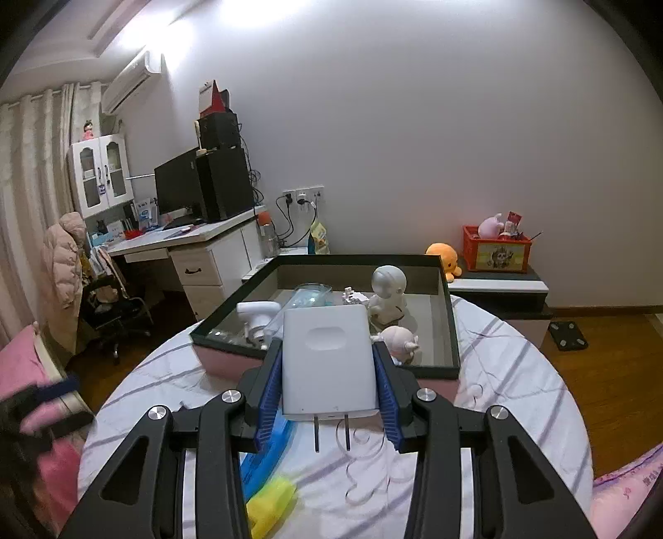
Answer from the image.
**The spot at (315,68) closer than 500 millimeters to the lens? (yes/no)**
no

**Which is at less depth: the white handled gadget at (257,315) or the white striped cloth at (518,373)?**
From the camera's viewpoint, the closer of the white handled gadget at (257,315) and the white striped cloth at (518,373) is the white striped cloth.

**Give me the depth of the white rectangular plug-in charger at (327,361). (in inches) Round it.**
Measured from the camera, the white rectangular plug-in charger at (327,361) is 4 inches away.

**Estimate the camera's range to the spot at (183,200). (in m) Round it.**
The spot at (183,200) is at a depth of 1.39 meters.

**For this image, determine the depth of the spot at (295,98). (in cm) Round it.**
The z-distance from the camera to the spot at (295,98) is 109 centimeters.

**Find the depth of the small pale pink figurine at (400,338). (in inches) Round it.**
The small pale pink figurine at (400,338) has a depth from the camera of 9 inches.

